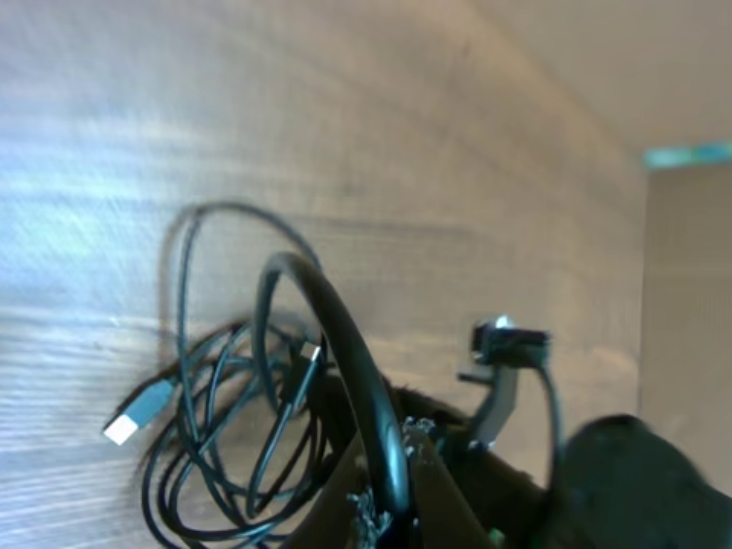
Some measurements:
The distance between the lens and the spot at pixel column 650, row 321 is 92.6 cm.
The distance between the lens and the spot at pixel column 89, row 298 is 28.1 cm.
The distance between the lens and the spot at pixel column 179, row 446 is 31.5 cm.
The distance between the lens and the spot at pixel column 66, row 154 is 27.4 cm.
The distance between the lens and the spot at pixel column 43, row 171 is 26.7 cm.
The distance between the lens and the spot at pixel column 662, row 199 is 93.6 cm.
